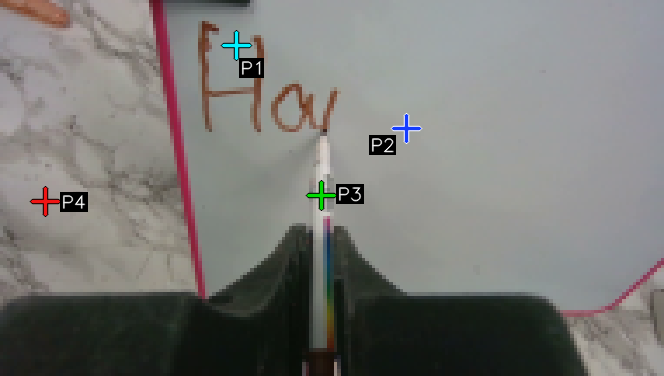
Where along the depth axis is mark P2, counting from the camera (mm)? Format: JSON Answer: {"result_mm": 204}
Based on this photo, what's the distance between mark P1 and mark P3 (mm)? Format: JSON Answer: {"result_mm": 86}
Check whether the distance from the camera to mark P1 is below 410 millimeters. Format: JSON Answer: {"result": true}
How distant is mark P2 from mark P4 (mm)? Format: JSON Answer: {"result_mm": 338}
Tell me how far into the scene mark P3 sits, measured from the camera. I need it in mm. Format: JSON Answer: {"result_mm": 157}
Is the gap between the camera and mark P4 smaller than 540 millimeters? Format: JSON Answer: {"result": true}
